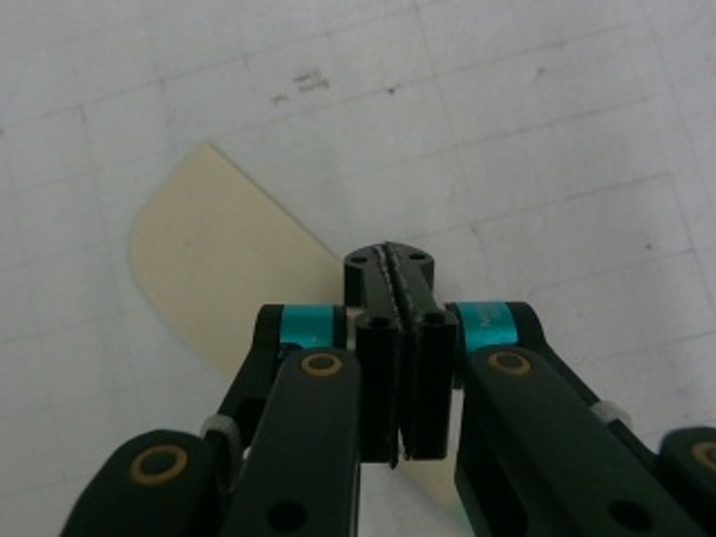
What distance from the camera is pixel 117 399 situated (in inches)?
4.88

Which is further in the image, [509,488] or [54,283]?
[54,283]

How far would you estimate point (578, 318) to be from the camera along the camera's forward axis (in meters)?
0.120

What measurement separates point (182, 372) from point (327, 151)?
6.9 centimetres

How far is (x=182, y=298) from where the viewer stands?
4.90 inches

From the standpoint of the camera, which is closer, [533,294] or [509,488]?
[509,488]

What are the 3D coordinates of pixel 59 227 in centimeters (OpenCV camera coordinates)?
(-8.2, -1.1, 12.8)

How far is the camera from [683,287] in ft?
0.392

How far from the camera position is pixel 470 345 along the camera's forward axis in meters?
0.073

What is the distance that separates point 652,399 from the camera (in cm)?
11.8

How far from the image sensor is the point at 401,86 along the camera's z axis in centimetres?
12.6

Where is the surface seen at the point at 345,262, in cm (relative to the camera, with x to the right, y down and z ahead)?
(-0.3, -0.1, 9.5)

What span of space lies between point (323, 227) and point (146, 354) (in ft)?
0.187

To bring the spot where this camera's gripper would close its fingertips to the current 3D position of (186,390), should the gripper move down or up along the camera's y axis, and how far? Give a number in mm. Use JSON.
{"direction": "down", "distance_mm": 25}

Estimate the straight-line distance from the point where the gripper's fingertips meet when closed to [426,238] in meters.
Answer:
0.022

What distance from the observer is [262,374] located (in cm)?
7.0

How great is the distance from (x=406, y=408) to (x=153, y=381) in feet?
0.257

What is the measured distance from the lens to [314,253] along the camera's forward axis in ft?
0.406

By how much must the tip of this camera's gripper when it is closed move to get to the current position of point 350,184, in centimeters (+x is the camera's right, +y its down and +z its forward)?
(-0.5, -2.8, 1.2)

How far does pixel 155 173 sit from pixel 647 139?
0.126 meters

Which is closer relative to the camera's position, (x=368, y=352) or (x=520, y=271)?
(x=368, y=352)

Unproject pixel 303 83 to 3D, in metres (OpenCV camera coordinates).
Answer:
(-0.015, -0.049, 0.128)

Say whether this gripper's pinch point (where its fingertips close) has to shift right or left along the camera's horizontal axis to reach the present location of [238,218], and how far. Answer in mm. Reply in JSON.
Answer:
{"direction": "left", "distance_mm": 34}

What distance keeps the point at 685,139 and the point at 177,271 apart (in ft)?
0.430

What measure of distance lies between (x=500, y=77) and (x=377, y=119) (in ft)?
0.108
